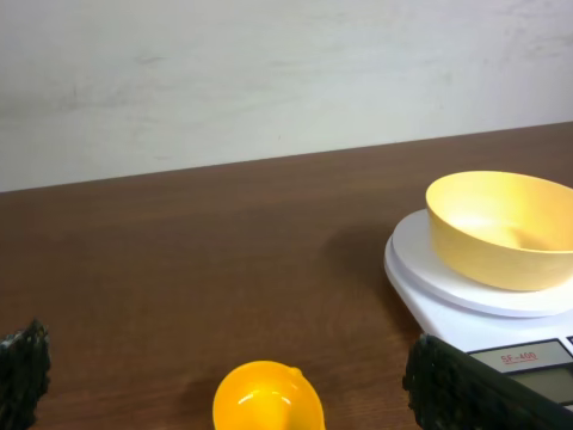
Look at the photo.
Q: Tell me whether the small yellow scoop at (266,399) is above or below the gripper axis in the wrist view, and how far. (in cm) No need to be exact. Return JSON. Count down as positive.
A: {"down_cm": 14}
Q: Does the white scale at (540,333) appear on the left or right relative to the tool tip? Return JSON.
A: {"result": "right"}
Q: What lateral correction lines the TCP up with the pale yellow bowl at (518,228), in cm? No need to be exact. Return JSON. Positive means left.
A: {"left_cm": -25}
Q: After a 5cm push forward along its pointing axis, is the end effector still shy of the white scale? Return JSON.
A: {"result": true}
